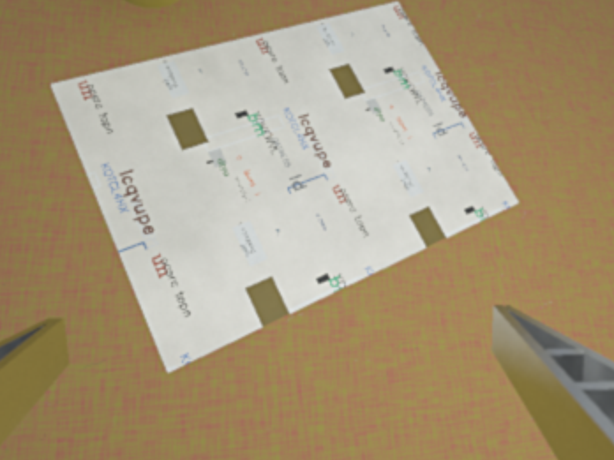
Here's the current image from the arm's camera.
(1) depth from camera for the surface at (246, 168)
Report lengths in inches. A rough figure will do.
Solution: The surface at (246, 168) is at a depth of 15 inches.
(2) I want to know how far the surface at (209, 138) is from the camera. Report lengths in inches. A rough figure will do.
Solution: From the lens, the surface at (209, 138) is about 15 inches away.
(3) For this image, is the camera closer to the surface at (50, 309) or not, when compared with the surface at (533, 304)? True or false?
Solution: True
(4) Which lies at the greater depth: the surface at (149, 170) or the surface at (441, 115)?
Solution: Comparing the surface at (441, 115) and the surface at (149, 170), the more distant object is the surface at (441, 115).
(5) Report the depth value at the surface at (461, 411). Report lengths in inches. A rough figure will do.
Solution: The surface at (461, 411) lies at roughly 15 inches from the camera.
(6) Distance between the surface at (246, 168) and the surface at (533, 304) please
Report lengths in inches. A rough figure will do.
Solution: The surface at (533, 304) lies at a distance from the surface at (246, 168) of about 9 inches.
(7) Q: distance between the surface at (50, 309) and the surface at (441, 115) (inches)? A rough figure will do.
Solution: Between the surface at (50, 309) and the surface at (441, 115), the distance is 13 inches.
